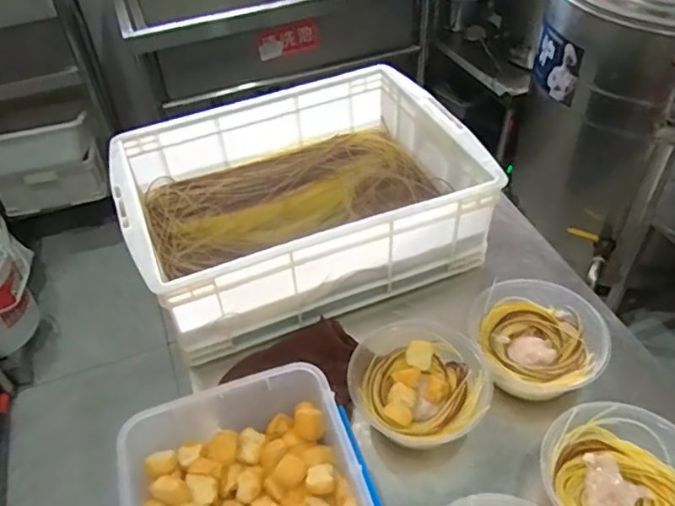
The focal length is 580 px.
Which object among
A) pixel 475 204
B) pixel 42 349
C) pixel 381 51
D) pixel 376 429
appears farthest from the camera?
pixel 381 51

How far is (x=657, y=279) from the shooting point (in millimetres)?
1739

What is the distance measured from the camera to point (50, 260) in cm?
213.1

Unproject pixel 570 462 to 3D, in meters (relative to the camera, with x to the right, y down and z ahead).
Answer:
(0.261, 0.235, 0.661)

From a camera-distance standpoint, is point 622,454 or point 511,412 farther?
point 511,412

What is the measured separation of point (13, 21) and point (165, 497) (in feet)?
6.96

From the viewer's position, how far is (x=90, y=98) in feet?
6.59

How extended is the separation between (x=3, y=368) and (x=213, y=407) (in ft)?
4.25

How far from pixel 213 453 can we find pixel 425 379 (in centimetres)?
27.7

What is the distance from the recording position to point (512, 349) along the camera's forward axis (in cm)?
78.1

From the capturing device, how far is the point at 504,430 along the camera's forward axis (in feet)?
2.35

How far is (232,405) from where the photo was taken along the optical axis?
0.67 metres

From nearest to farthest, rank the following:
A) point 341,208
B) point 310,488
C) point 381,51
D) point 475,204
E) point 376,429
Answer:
point 310,488, point 376,429, point 475,204, point 341,208, point 381,51

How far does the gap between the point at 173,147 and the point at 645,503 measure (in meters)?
0.84

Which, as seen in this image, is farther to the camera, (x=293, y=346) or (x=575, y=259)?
(x=575, y=259)

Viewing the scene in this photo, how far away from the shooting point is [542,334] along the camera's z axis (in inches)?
31.51

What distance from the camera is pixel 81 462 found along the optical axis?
1589 mm

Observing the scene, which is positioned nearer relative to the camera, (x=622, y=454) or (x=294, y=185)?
(x=622, y=454)

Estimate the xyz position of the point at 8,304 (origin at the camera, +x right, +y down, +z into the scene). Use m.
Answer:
(-0.934, 0.147, 1.607)

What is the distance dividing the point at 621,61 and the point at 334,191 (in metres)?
1.01

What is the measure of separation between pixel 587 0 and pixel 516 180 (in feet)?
1.96

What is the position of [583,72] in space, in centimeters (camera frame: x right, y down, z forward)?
(65.1, -48.0, 156.5)

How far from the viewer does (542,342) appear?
2.556 feet
